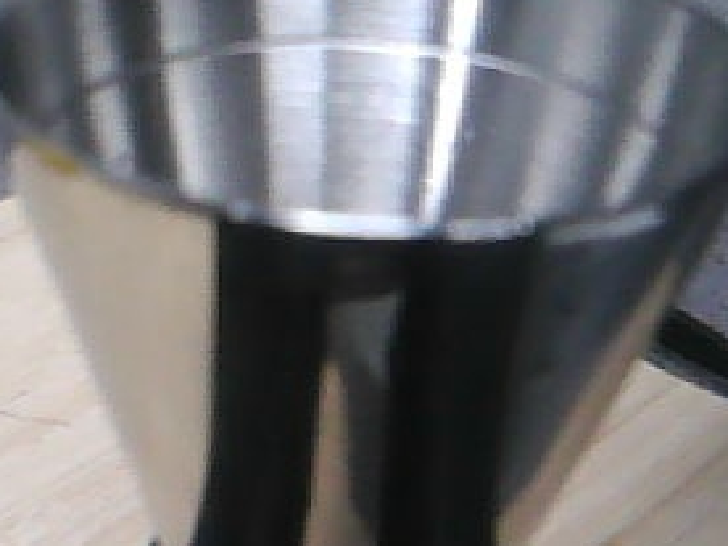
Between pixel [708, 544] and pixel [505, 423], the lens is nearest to pixel [505, 423].
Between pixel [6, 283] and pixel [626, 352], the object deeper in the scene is pixel [6, 283].
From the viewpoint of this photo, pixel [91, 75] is 9 centimeters away.
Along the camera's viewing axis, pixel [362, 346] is 6 centimeters out.
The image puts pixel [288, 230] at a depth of 6 centimeters.
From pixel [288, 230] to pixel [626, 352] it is 2 centimeters.
